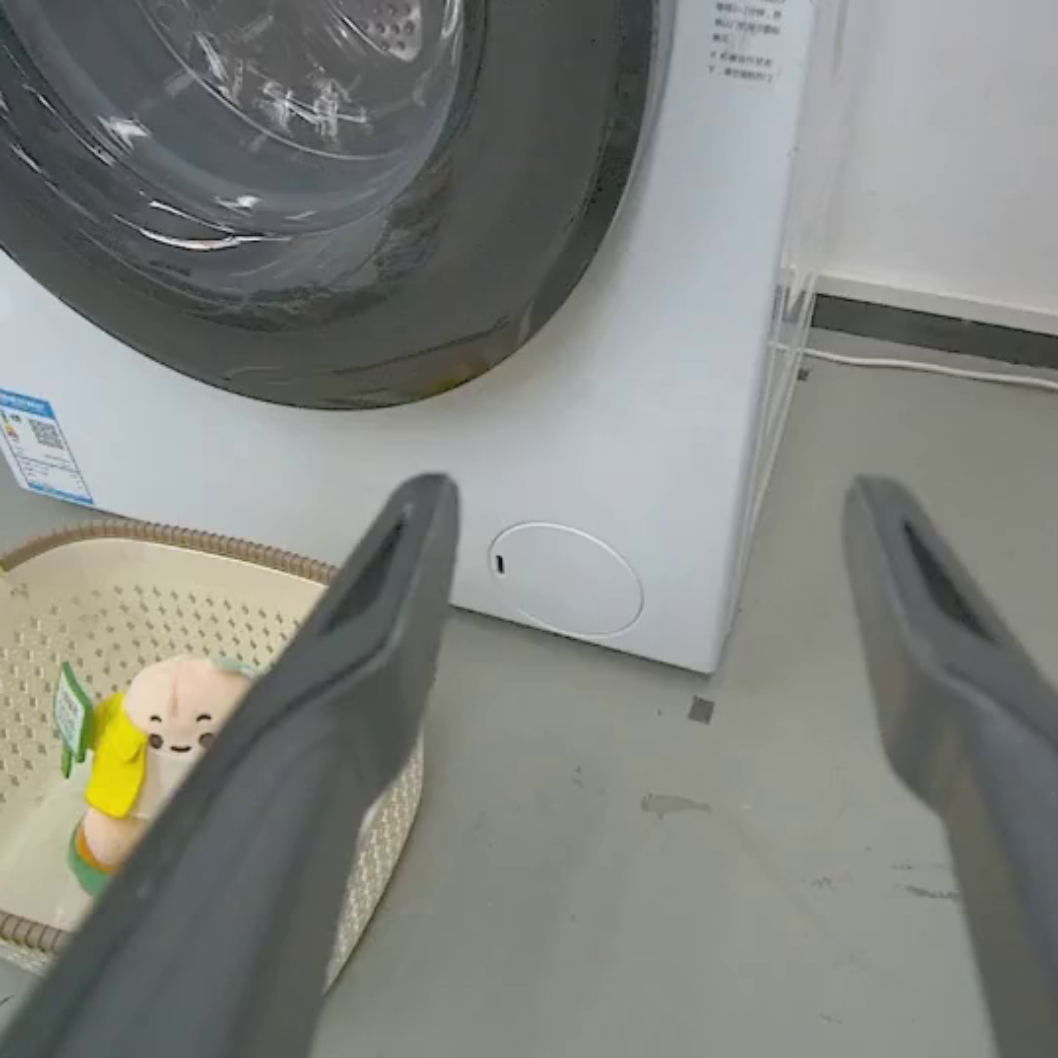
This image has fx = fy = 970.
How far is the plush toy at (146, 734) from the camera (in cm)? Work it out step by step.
True size: about 11.9 cm
Edge pixels: (75, 832), (203, 658)
Size in pixels = sqrt((203 - 75)^2 + (832 - 658)^2) = 216 px
Distance from the camera = focal length * true size / size in pixels = 970 * 11.9 / 216 = 53.4 cm
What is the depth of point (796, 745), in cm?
68.1
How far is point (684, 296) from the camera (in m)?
0.50
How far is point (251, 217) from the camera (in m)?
0.56
